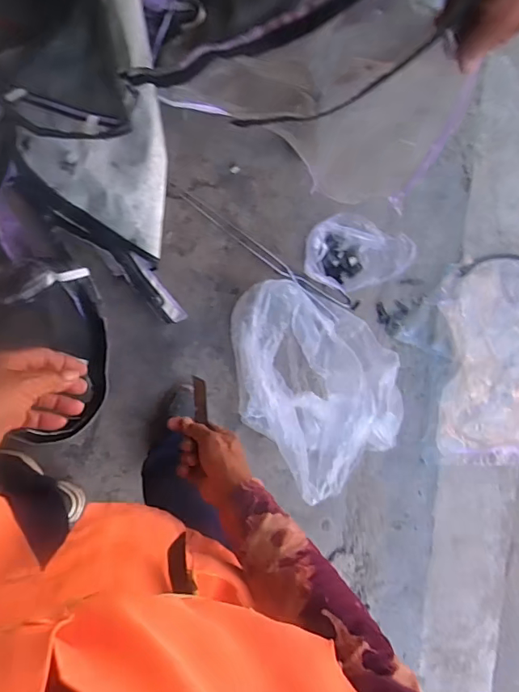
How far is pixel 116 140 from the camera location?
3.690 feet

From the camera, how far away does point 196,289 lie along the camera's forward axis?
4.129 feet

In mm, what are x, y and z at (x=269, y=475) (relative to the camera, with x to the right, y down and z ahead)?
(29, 378, 1351)

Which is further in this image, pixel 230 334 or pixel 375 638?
pixel 230 334

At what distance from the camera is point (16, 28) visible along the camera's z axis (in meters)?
1.21

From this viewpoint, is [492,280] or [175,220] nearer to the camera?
[175,220]

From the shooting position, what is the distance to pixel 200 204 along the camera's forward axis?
4.121ft

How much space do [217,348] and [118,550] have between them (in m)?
0.85

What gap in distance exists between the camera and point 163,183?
1175 millimetres

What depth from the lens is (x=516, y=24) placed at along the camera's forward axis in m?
0.41

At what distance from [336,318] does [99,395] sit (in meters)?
0.68

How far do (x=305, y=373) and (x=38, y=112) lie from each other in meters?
0.93

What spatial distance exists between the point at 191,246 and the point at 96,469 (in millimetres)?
654

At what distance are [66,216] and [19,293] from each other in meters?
0.25

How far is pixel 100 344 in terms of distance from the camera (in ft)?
3.90

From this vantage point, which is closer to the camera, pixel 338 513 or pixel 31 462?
pixel 31 462

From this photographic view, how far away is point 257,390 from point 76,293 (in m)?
0.52

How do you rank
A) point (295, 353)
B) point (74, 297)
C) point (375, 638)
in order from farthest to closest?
point (295, 353)
point (74, 297)
point (375, 638)

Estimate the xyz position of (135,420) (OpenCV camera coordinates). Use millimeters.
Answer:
(-342, 206, 1278)

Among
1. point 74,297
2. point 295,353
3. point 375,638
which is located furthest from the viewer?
point 295,353

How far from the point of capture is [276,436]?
1.15 meters

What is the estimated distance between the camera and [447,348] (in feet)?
4.31

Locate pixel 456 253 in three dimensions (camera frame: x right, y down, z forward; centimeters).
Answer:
(57.3, -26.9, 134.9)
